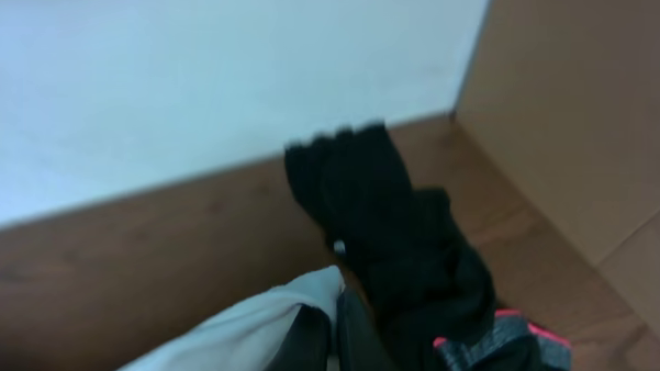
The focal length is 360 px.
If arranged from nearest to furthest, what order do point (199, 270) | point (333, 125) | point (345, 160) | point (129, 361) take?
1. point (129, 361)
2. point (199, 270)
3. point (345, 160)
4. point (333, 125)

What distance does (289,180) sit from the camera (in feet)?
2.276

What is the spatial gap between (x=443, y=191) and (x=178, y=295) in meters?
0.482

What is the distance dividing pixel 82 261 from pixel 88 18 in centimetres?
37.5

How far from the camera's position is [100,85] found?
0.512 meters

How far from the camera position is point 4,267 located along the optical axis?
1.895ft

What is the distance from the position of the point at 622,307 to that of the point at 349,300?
0.643 m

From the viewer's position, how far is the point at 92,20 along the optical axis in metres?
0.450

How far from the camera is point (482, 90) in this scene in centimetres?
71.1

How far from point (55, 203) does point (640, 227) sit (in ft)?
3.058

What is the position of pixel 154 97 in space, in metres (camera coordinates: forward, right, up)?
(0.554, -0.272, 0.137)

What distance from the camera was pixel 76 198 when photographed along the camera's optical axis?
2.094ft

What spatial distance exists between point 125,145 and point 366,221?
418 mm

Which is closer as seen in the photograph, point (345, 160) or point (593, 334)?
point (593, 334)

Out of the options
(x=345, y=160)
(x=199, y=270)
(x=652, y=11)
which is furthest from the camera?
(x=345, y=160)

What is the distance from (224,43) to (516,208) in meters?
0.575

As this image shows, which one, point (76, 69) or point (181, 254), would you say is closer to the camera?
point (76, 69)

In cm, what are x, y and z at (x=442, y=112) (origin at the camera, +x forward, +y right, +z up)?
(83.0, 26.3, 17.1)

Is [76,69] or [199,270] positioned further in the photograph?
[199,270]

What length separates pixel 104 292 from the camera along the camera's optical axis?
1.800ft

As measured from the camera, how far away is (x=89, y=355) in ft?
1.606

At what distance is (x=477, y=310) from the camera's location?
0.454 m

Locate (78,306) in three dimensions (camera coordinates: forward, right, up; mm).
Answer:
(535, -377, -182)
